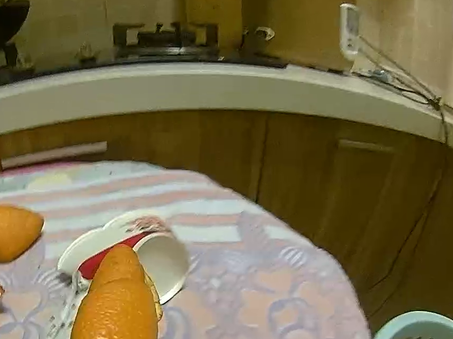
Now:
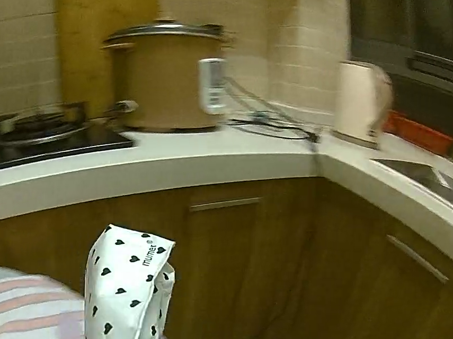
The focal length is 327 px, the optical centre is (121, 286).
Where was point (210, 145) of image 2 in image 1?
[354, 85]
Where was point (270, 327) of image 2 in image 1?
[373, 287]
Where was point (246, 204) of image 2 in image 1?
[382, 152]
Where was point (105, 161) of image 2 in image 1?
[264, 73]
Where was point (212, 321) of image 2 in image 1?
hidden
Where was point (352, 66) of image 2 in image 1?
out of view
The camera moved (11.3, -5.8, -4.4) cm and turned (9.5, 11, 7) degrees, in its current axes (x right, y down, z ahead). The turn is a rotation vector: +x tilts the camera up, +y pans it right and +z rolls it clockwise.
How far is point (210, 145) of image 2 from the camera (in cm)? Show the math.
Match in image 1: (354, 85)
Lens distortion: too large to triangulate
Depth by eye ≈ 52.1 cm
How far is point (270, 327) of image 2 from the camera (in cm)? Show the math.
Match in image 1: (373, 287)
Lens distortion: too large to triangulate
Depth by eye ≈ 79.8 cm
